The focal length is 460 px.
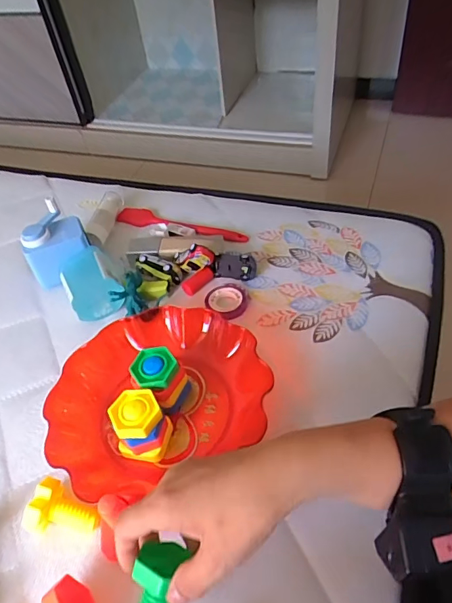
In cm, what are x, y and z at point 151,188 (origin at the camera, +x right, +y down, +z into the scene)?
(-12.0, -18.2, 74.5)

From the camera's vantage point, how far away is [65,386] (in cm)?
45.4

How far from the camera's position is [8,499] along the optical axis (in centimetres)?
41.6

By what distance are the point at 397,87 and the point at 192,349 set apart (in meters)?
1.329

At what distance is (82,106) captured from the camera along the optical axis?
4.681ft

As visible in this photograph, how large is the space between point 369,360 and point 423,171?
1.036 metres

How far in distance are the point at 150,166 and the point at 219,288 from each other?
1.109m

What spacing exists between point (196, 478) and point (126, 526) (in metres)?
0.055

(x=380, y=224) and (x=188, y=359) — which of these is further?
(x=380, y=224)

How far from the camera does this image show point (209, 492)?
0.275 meters

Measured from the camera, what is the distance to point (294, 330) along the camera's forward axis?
50.5 cm

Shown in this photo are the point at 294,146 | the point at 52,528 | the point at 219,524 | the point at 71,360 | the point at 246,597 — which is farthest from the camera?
the point at 294,146

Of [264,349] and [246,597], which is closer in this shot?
[246,597]

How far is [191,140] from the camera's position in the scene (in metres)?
1.419

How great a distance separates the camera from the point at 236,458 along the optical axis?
292mm

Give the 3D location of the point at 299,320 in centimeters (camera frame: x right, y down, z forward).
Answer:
(8.1, 2.1, 51.0)

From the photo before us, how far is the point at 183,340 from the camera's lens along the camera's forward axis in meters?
0.495

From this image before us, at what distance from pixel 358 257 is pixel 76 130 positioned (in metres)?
1.249

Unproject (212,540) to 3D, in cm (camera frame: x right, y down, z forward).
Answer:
(-0.8, 13.9, 26.7)

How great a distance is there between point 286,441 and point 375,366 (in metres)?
0.209

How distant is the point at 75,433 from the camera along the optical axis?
43.7 cm

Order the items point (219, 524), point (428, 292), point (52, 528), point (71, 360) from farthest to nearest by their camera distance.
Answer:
point (428, 292) > point (71, 360) > point (52, 528) > point (219, 524)

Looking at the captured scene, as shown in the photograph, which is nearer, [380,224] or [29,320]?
[29,320]
